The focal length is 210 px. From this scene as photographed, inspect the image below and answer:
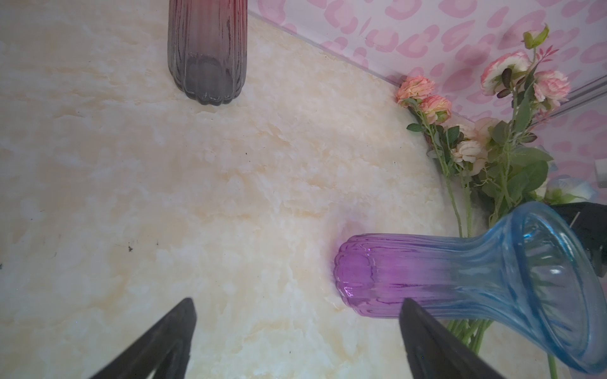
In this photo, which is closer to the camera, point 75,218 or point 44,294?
point 44,294

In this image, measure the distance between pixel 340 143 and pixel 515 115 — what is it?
0.33 m

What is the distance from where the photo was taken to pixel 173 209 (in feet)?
0.85

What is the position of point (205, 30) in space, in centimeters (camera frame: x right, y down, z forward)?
(-9.8, -16.2, 23.2)

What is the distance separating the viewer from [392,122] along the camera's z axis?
484 millimetres

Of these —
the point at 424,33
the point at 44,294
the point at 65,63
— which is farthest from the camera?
the point at 424,33

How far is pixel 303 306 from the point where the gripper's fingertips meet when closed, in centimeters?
21.5

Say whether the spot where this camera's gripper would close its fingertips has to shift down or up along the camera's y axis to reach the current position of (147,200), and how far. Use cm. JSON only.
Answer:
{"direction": "up", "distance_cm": 3.8}

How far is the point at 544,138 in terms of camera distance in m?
0.62

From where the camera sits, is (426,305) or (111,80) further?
(111,80)

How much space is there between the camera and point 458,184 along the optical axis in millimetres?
512

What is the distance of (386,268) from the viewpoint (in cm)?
23.7

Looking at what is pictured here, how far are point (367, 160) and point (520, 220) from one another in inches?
11.07

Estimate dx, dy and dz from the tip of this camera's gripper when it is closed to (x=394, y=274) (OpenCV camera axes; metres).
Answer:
(0.107, 0.035, 0.134)

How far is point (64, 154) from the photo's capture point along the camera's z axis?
0.23m

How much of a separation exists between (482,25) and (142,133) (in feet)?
2.14

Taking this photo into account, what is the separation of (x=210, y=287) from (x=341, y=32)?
0.52 m

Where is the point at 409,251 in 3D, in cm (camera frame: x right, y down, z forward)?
(11.9, 6.1, 22.1)

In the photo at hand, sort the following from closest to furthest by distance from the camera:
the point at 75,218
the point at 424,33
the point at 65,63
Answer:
1. the point at 75,218
2. the point at 65,63
3. the point at 424,33

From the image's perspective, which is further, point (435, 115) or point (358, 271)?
point (435, 115)

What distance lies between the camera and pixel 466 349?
0.06 m

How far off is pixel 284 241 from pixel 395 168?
0.28 metres

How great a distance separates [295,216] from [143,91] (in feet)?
0.87

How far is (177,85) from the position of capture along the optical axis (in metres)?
0.30

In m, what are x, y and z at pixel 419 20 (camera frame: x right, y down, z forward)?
(0.256, -0.324, 0.436)

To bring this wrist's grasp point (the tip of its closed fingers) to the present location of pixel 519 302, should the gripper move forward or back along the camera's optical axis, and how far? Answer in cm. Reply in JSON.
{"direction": "forward", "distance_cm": 3.4}

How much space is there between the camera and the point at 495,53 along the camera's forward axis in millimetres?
485
